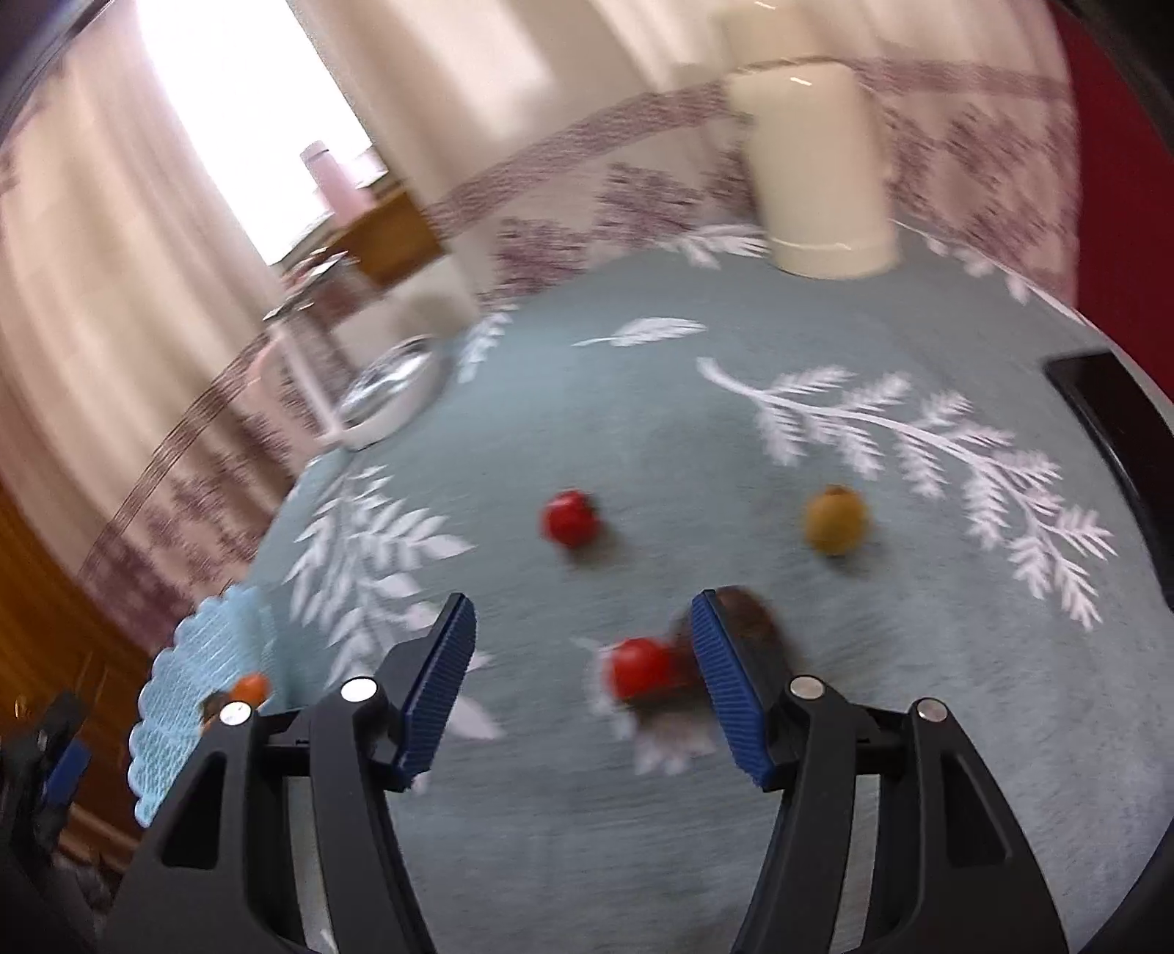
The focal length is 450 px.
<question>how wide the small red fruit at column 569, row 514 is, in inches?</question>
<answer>About 1.1 in</answer>
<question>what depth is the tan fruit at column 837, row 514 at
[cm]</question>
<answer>About 15.7 cm</answer>
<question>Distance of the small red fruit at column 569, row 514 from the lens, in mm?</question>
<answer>About 222 mm</answer>
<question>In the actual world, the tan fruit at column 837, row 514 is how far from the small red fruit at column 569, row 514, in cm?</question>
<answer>About 12.5 cm</answer>
